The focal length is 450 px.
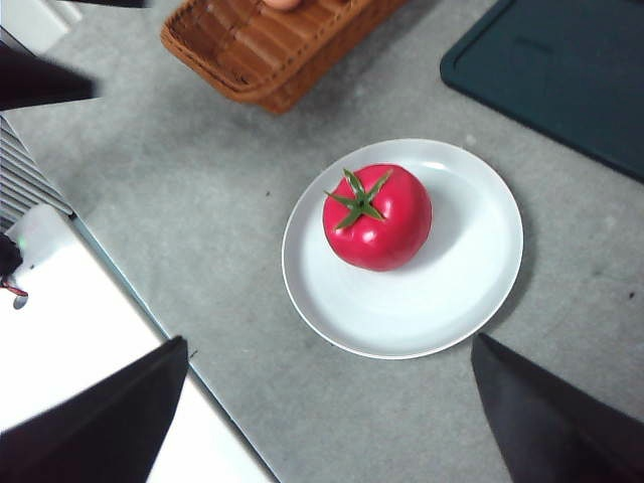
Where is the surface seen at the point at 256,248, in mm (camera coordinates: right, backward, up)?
(-67, -411, -7)

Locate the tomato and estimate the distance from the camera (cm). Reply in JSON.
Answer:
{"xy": [377, 215], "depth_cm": 30.8}

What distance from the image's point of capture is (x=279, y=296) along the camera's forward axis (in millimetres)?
383

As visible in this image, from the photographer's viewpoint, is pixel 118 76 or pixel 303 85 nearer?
pixel 303 85

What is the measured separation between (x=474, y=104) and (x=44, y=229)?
47.0cm

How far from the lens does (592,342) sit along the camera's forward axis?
296 millimetres

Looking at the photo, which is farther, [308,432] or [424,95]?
[424,95]

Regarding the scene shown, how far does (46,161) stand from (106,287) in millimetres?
225

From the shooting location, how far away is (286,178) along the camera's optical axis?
0.433 meters

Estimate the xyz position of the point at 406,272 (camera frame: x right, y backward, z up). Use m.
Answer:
(0.059, -0.353, -0.025)

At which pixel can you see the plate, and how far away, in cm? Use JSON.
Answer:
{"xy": [443, 292], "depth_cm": 33.7}

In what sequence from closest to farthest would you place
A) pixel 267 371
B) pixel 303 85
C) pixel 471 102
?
pixel 267 371, pixel 471 102, pixel 303 85

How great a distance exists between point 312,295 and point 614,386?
21.3cm

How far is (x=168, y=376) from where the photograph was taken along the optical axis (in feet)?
0.356

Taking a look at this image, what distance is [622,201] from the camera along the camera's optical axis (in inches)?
12.84

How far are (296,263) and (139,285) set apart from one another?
16.5cm

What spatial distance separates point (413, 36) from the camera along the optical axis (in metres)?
0.457

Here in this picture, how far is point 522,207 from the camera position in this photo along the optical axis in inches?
13.69

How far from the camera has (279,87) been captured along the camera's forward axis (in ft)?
1.356
